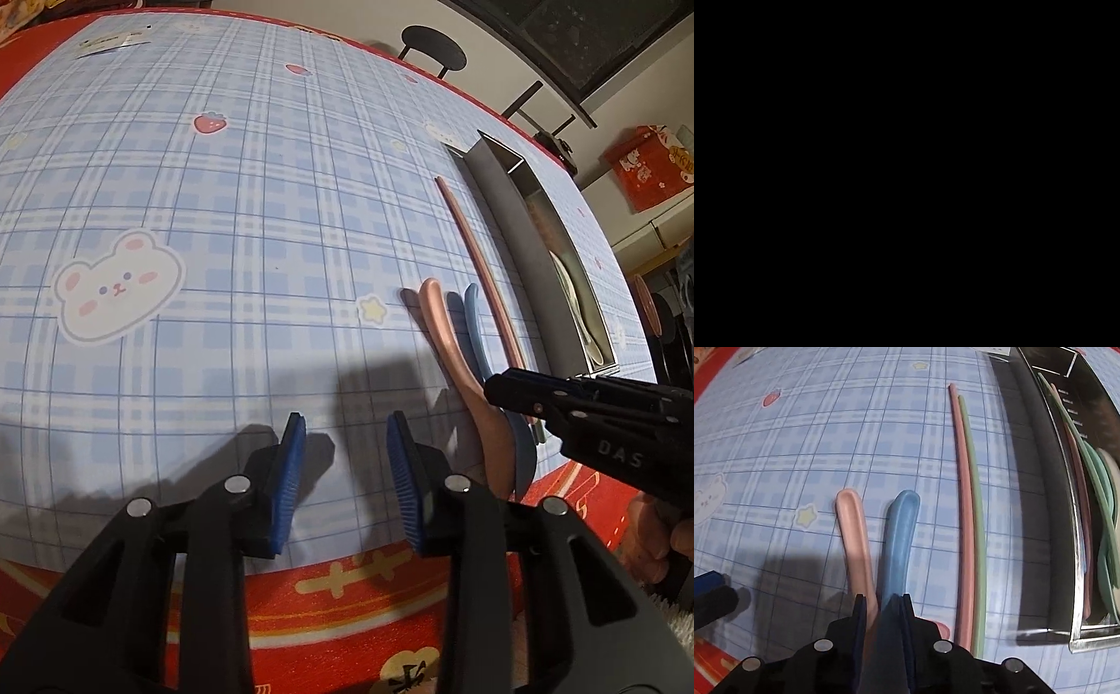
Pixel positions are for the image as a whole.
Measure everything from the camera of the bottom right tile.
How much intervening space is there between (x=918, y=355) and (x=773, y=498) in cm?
21.5

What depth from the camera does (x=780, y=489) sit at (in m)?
0.175

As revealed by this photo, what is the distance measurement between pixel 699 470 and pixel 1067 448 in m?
0.393

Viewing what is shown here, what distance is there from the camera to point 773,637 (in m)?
0.135

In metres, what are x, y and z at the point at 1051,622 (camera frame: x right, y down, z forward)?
(0.095, 0.062, 0.122)

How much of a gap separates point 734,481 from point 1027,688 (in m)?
0.262

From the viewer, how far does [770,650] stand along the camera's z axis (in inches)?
5.17

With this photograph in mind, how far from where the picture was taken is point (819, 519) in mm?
162

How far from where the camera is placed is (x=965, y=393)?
194mm

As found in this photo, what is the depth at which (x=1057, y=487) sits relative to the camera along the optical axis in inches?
5.20

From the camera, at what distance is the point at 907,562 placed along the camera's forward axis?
147 millimetres

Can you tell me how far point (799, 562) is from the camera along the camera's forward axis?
6.01 inches

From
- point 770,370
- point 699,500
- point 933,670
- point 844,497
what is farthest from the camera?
point 770,370

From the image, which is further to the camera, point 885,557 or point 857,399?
point 857,399

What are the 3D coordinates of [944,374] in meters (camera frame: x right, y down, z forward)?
(0.041, -0.147, 0.206)

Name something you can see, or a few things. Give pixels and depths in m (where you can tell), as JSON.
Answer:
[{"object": "blue spoon", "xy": [898, 537], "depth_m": 0.146}, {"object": "pink spoon", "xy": [854, 537], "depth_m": 0.148}, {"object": "metal tray", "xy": [1114, 630]}, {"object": "green chopstick", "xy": [975, 515], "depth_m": 0.151}]

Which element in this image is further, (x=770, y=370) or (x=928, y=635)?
(x=770, y=370)

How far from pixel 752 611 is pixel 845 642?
11.7cm
